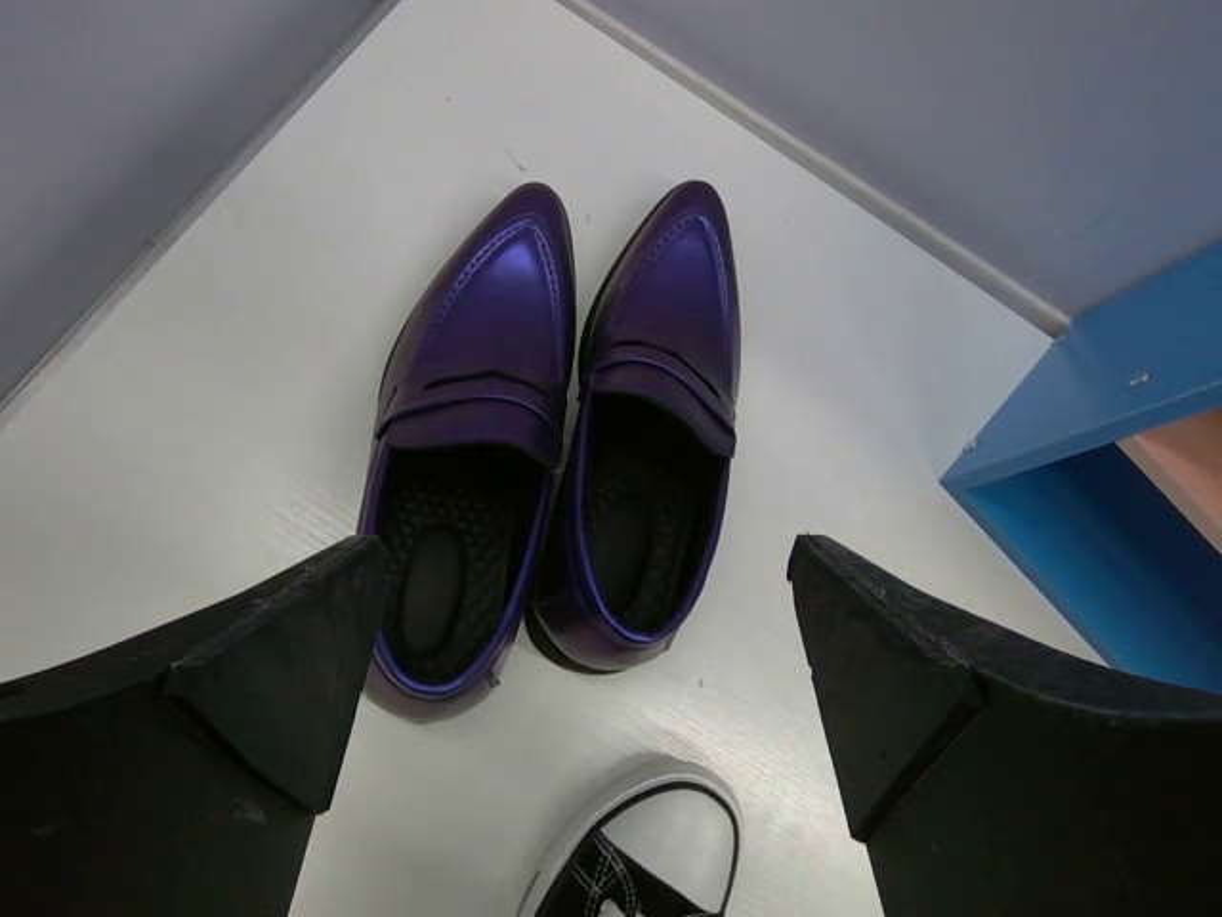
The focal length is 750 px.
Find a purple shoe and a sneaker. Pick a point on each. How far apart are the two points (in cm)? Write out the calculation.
Purple shoe: at (468, 440), depth ≈ 33.6 cm
Sneaker: at (652, 849), depth ≈ 36.1 cm
Offset in the image plane ≈ 21.4 cm
Depth offset = 36.1 - 33.6 = 2.5 cm
Total distance = sqrt(offset in the image plane^2 + depth offset^2) = sqrt(21.4^2 + 2.5^2) = 21.5 cm
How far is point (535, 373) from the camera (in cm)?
37.6
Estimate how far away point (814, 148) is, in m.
0.539
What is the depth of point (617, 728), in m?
0.409
